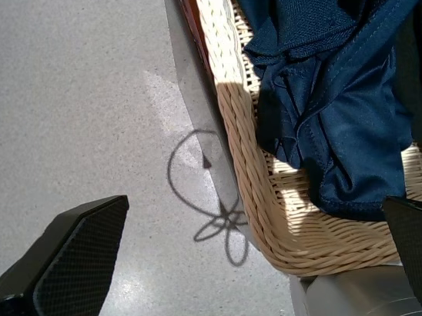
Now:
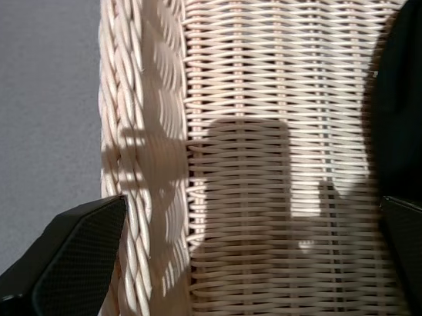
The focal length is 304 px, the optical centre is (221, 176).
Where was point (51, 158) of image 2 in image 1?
[95, 110]
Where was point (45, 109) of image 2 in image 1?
[79, 69]
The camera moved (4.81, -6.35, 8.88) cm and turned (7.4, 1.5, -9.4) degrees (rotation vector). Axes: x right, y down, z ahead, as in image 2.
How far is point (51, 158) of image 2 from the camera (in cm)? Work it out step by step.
Match in image 1: (95, 110)
Lens distortion: small
Without the rotation = (95, 110) rotated by (-7.4, -1.5, 9.4) degrees = (98, 130)
Shift in x = 98 - 51 = 47 px
Pixels from centre = 98 - 221 = -123 px
Depth = (focal length * move right - pixels from centre * move ahead) / shift = (304 * 4.81 - (-123) * 8.88) / 47 = (1462.24 - (-1092.24)) / 47 = 2554.48 / 47 = 54.4 cm
